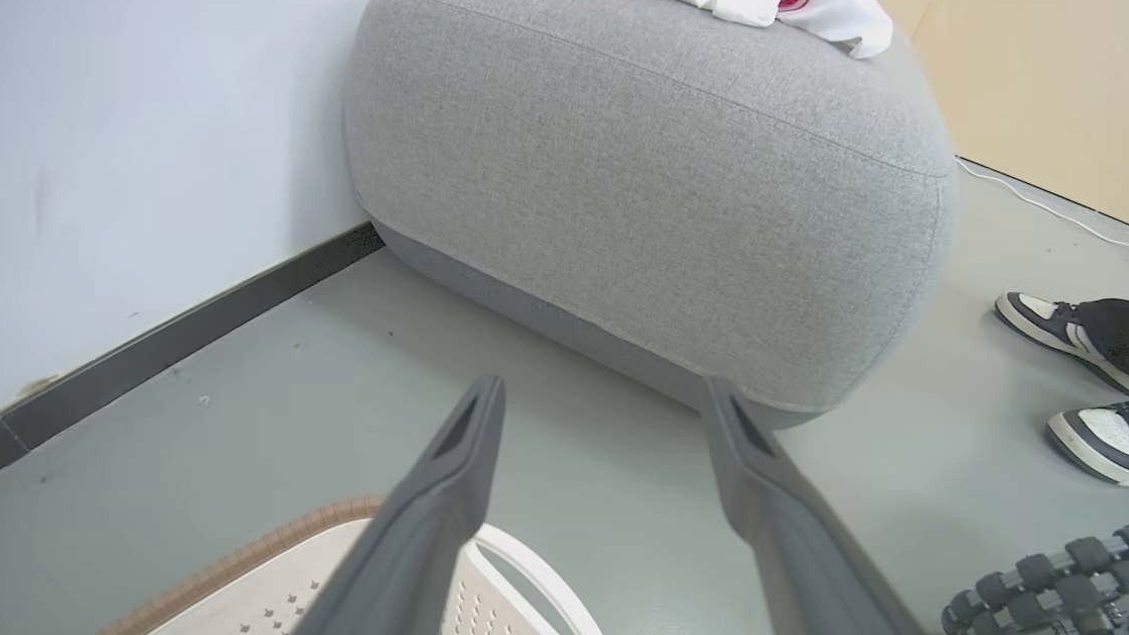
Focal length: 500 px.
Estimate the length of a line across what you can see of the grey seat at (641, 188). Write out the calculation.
Real size ~ 54.5 cm
Edges: (343, 123), (947, 255)
Size in the image = sqrt((947 - 343)**2 + (255 - 123)**2) = 618 px
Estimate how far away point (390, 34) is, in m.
0.422
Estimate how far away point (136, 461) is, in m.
0.399
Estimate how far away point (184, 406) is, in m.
0.445
